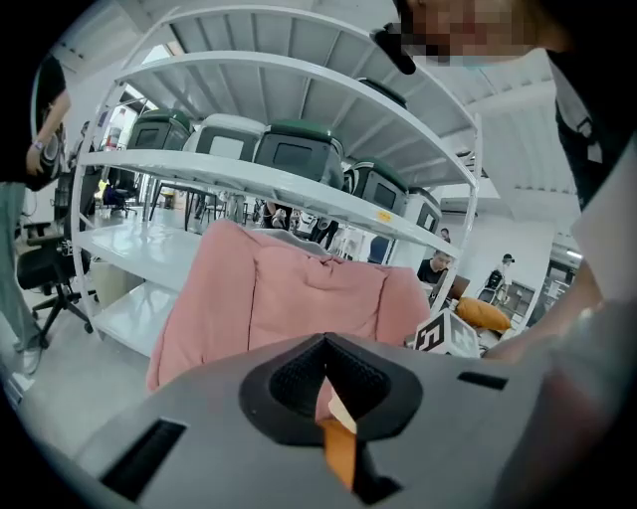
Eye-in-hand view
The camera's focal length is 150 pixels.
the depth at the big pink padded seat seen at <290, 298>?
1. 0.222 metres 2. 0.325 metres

2.

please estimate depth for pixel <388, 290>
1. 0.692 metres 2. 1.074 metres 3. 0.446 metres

3.

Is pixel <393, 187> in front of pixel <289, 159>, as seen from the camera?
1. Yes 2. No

2.

